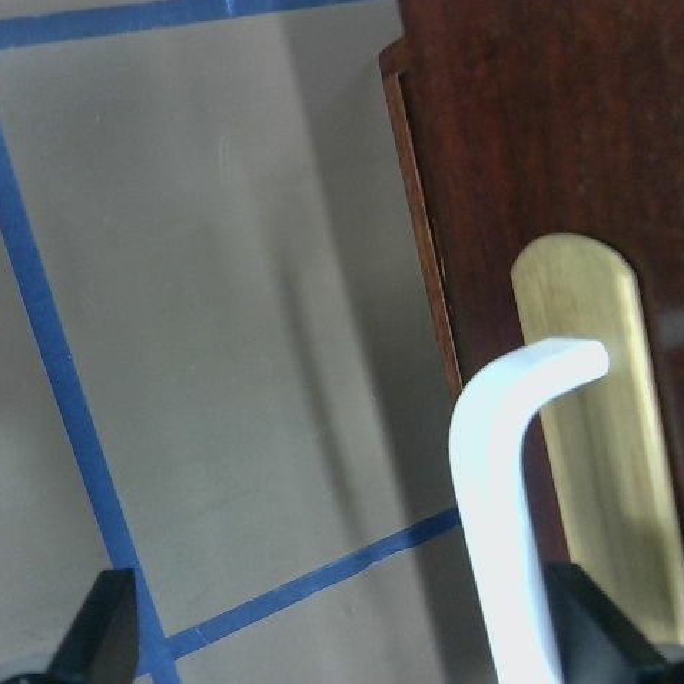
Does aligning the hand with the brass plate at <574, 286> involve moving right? Yes.
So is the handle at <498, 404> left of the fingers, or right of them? Right.
